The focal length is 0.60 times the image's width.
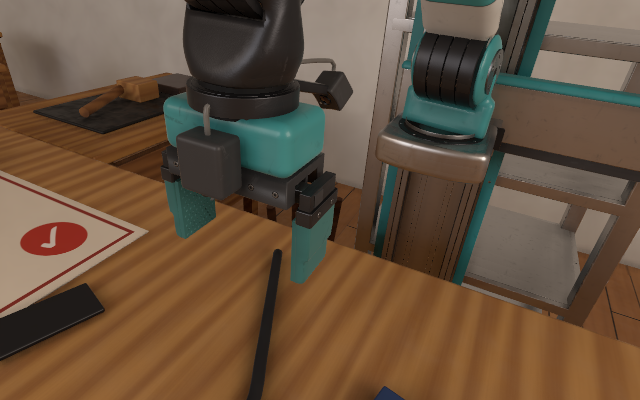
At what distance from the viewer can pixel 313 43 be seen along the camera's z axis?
2329mm

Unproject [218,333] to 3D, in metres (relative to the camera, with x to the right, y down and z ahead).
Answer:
(-0.139, 0.183, 0.539)

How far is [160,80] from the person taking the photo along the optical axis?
1732 millimetres

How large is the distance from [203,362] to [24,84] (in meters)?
4.45

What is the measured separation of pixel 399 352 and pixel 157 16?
2.94 m

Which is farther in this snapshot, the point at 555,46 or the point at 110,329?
the point at 555,46

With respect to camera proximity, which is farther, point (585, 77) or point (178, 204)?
point (585, 77)

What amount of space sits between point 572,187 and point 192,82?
0.77m

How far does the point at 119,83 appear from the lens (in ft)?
5.06

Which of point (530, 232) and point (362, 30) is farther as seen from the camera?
point (362, 30)

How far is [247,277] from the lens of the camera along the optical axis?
639 millimetres

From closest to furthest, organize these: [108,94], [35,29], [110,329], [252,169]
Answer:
[252,169], [110,329], [108,94], [35,29]

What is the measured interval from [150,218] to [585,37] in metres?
0.83

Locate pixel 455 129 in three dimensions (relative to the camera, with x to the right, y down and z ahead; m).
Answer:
(0.212, -0.110, 0.615)

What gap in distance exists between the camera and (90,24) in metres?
3.06

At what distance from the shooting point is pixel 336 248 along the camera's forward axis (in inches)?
28.44

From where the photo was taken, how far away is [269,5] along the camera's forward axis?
19.8cm

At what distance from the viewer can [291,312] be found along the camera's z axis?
0.58 m

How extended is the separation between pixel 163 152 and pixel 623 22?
2.11 meters

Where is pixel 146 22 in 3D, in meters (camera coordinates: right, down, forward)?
(-1.241, -1.269, 2.811)

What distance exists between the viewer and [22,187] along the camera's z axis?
823mm

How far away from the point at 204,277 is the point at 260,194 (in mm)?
434

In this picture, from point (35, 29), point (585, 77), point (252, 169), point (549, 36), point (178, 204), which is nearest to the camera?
point (252, 169)
